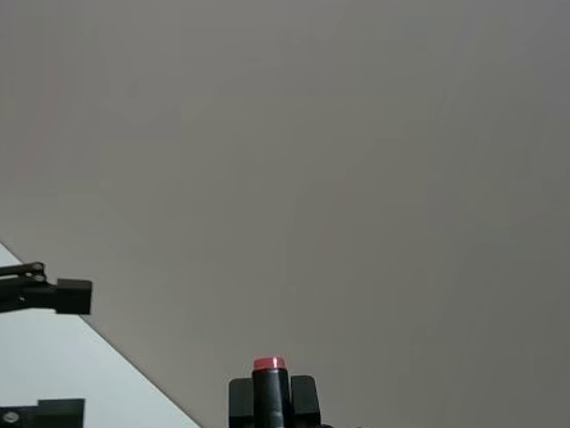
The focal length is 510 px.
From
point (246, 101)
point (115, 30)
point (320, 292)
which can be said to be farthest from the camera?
point (115, 30)

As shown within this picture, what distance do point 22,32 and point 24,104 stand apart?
9.4 cm

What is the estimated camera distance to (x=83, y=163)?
57.1 centimetres

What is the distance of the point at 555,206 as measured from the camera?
276 mm

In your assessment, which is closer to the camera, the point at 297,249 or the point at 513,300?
the point at 513,300

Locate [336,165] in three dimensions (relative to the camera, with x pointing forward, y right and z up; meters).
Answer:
(0.360, 0.036, 0.033)

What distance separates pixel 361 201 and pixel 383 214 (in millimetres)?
19

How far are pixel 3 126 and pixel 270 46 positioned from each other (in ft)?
1.623

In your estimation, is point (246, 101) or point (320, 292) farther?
point (246, 101)

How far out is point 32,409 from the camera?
18.7 cm

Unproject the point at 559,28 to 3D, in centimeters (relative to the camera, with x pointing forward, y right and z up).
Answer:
(27.5, 14.3, 9.7)

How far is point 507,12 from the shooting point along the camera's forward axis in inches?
11.44

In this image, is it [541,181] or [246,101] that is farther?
[246,101]

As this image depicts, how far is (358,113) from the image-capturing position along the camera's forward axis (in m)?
0.349

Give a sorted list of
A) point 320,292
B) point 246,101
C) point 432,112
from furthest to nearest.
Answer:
point 246,101 > point 320,292 > point 432,112

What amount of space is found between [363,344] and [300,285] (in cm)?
6.5

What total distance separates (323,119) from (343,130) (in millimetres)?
19

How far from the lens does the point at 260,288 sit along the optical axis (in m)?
0.406

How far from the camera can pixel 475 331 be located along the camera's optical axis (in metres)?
0.302

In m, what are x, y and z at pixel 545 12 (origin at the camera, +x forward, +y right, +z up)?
(0.279, 0.138, 0.107)

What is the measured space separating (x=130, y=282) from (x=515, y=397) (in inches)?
14.71

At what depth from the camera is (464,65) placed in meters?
0.305

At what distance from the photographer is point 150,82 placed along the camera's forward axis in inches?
19.38
